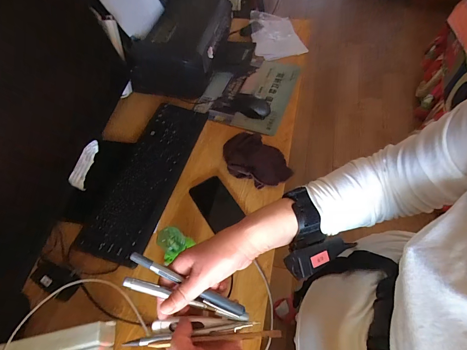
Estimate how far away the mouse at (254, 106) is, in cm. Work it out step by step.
Opposite edges: (232, 99), (270, 112)
True span across the view ~ 11.0 cm
Span in the image = sqrt((270 - 232)**2 + (112 - 99)**2) = 40 px
Focal length ~ 280 px
Depth = focal length * true span / span in the image = 280 * 11.0 / 40 = 77.0 cm
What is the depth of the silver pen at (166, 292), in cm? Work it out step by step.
Opposite edges: (123, 280), (248, 318)
True span across the view ~ 14.6 cm
Span in the image = sqrt((248 - 123)**2 + (318 - 280)**2) = 131 px
Depth = focal length * true span / span in the image = 280 * 14.6 / 131 = 31.2 cm
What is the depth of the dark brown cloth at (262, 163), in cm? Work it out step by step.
Opposite edges: (228, 139), (283, 182)
True span across the view ~ 16.4 cm
Span in the image = sqrt((283 - 228)**2 + (182 - 139)**2) = 70 px
Depth = focal length * true span / span in the image = 280 * 16.4 / 70 = 65.6 cm
